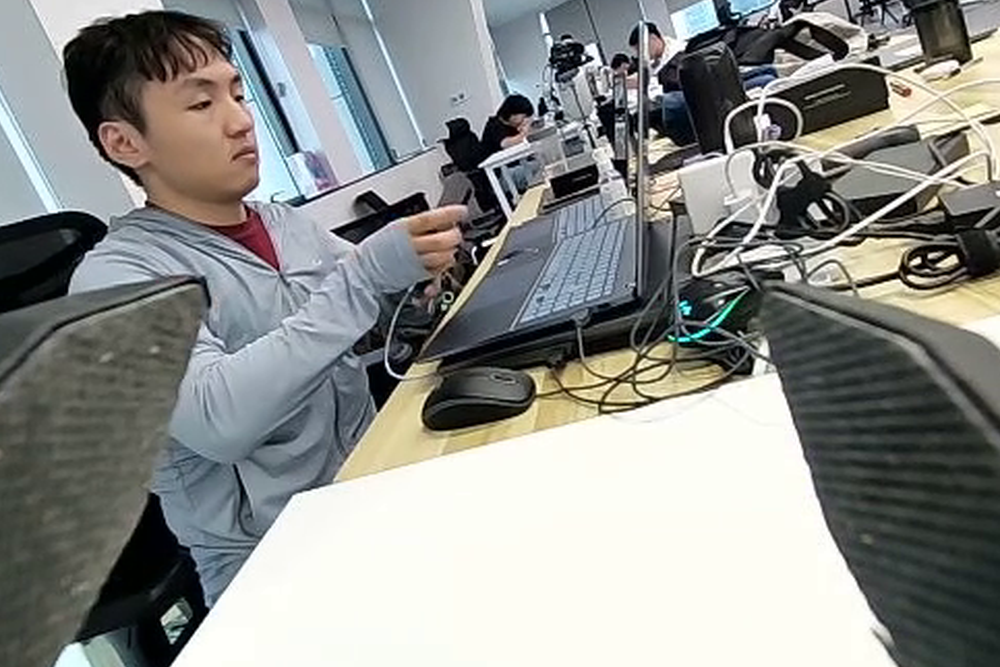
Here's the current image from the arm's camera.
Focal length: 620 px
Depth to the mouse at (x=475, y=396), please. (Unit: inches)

The camera is 23.2 in from the mouse at (x=475, y=396).

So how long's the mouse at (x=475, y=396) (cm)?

around 10.9 cm

